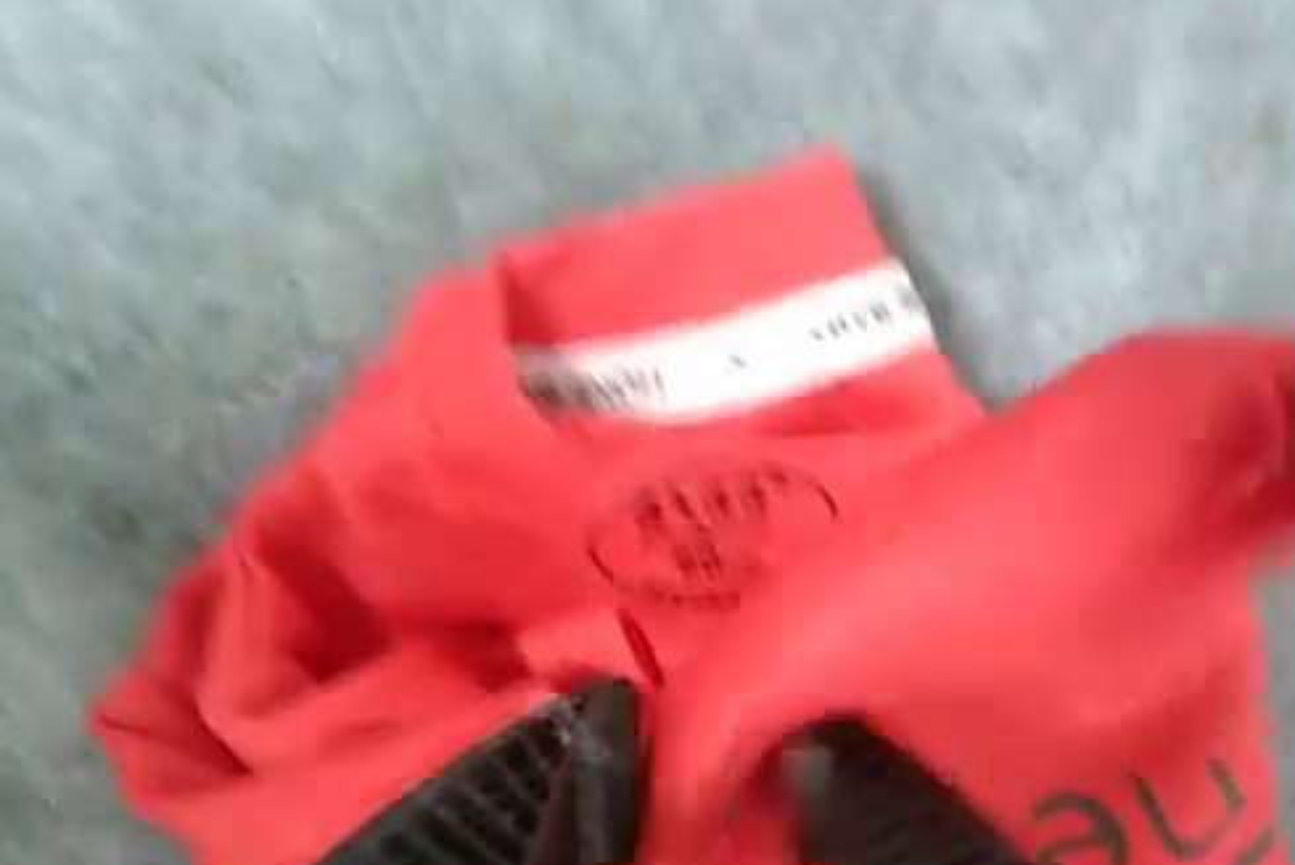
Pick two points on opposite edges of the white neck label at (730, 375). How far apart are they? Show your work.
Physical size: about 1.2 cm
Endpoints: (718, 321), (738, 411)
Apparent size = sqrt((738 - 718)^2 + (411 - 321)^2) = 92 px
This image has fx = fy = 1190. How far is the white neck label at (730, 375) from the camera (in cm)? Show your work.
Depth = focal length * physical size / apparent size = 1190 * 1.2 / 92 = 15.5 cm
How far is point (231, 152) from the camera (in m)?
0.164
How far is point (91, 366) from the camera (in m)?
0.170
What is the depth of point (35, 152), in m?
0.162
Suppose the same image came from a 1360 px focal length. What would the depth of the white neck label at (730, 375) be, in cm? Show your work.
Depth = focal length * physical size / apparent size = 1360 * 1.2 / 92 = 17.7 cm
